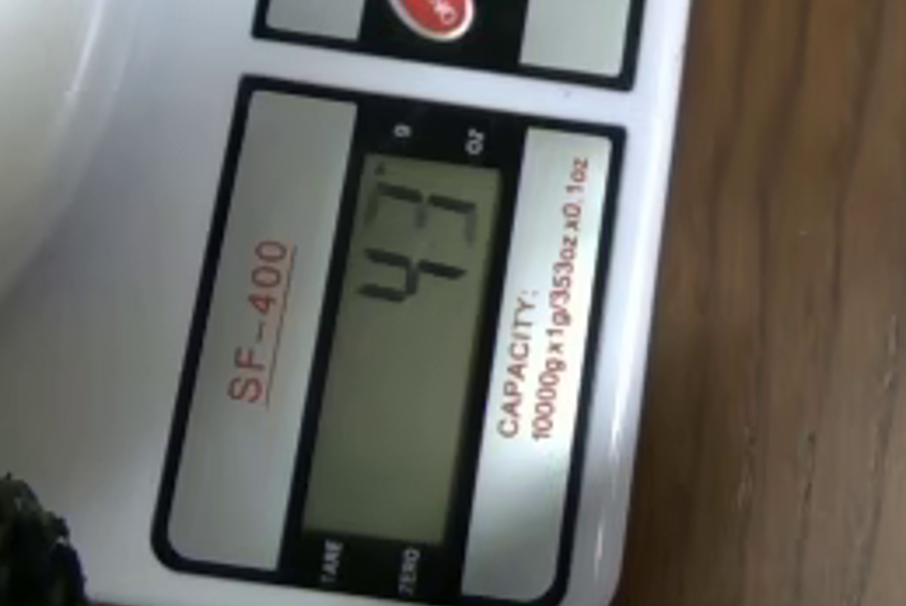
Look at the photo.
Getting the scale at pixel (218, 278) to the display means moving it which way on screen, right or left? Right
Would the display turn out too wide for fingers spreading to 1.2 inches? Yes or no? No
